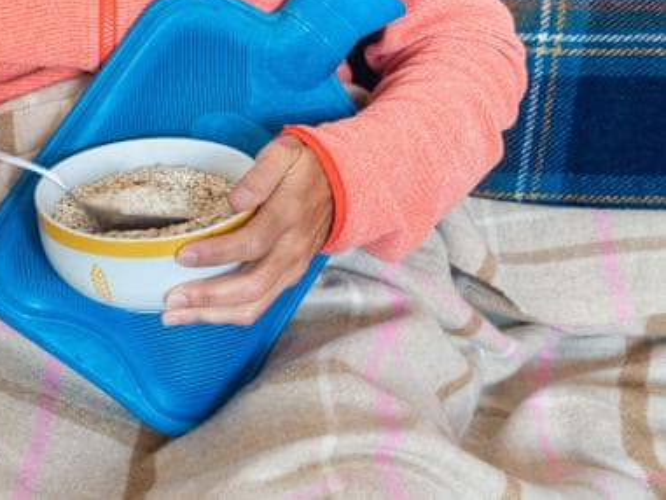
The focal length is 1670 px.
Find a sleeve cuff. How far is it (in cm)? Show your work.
Pixel: (333, 180)
Opposite edges: (303, 126), (341, 231)
Span in the image = sqrt((341 - 303)**2 + (231 - 126)**2) = 112 px
Real span ~ 6.9 cm
Distance from the camera = focal length * real span / span in the image = 1670 * 6.9 / 112 = 102.9 cm
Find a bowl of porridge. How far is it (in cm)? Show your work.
Pixel: (138, 193)
Opposite edges: (49, 261), (250, 158)
Span in the image = sqrt((250 - 49)**2 + (261 - 158)**2) = 226 px
Real span ~ 13.8 cm
Distance from the camera = focal length * real span / span in the image = 1670 * 13.8 / 226 = 102.0 cm
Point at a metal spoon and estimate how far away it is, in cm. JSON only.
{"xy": [90, 208], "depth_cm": 102.5}
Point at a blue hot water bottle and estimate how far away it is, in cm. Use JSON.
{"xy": [207, 100], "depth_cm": 113.3}
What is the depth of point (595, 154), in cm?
127.4
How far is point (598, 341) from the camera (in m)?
1.245
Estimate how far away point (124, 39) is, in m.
1.107
